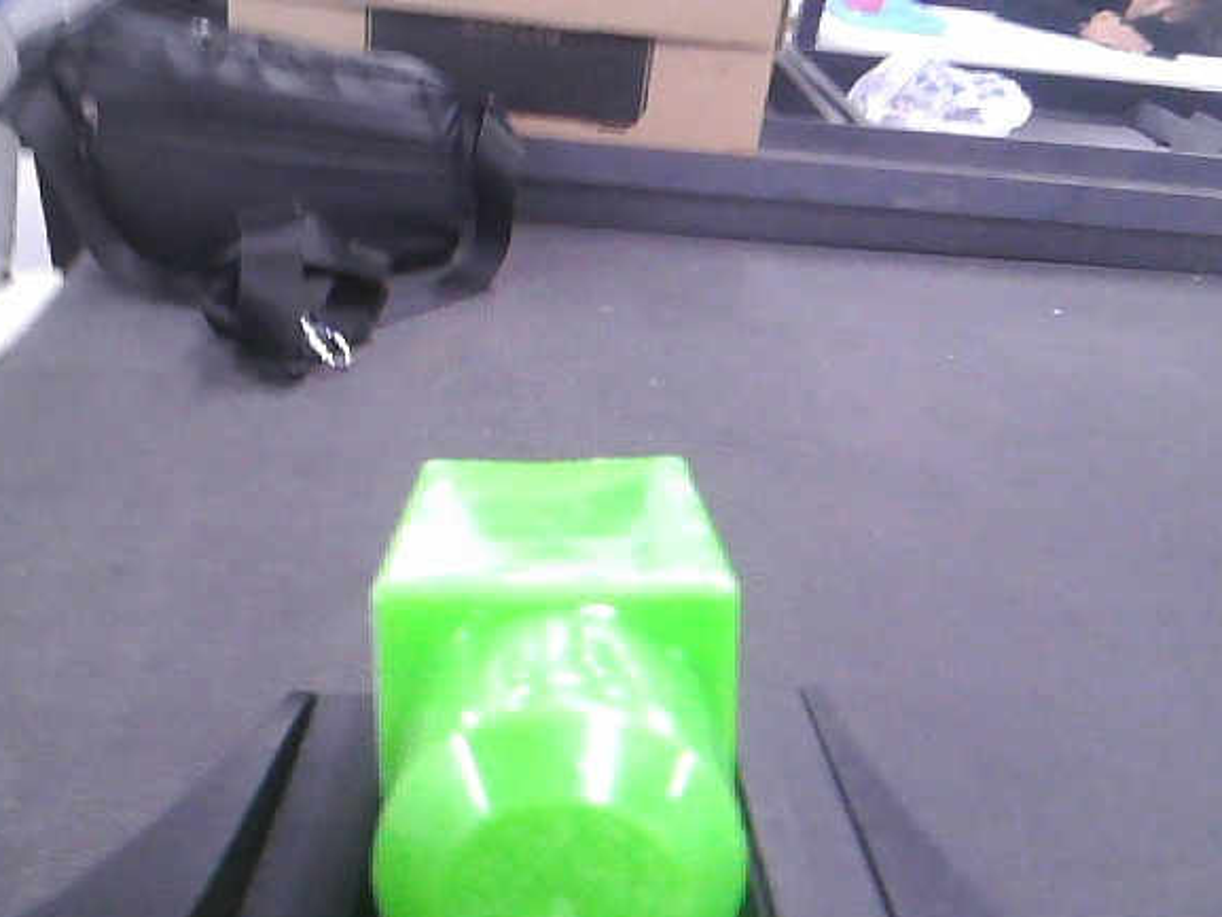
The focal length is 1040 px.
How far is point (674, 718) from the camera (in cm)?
8.3
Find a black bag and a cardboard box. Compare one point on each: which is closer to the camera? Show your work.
Black bag: at (259, 178), depth ≈ 74.2 cm
Cardboard box: at (627, 73), depth ≈ 88.4 cm
Depths: 74.2 < 88.4
Closer to the camera: black bag
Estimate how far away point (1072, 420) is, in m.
0.734
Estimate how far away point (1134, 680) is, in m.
0.516
